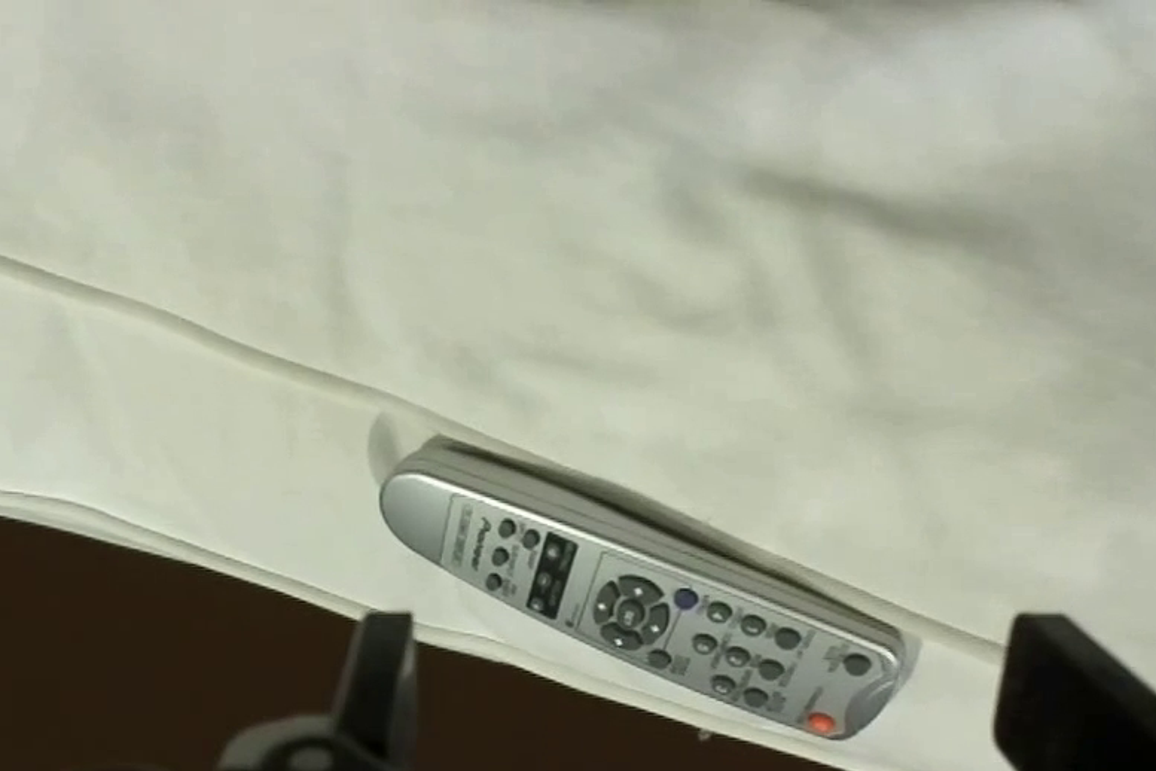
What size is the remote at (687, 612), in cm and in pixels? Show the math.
Real size ≈ 16.5 cm
Edges: (387, 480), (887, 700)
Size in pixels = √((887 − 387)² + (700 − 480)²) = 546 px
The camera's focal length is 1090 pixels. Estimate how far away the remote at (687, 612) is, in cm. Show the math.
Distance = focal length × real size / size in pixels = 1090 × 16.5 / 546 = 32.9 cm
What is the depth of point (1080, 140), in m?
0.295
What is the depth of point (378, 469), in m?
0.368
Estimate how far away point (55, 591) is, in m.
1.514
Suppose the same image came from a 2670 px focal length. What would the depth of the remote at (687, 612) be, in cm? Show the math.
Distance = focal length × real size / size in pixels = 2670 × 16.5 / 546 = 80.7 cm
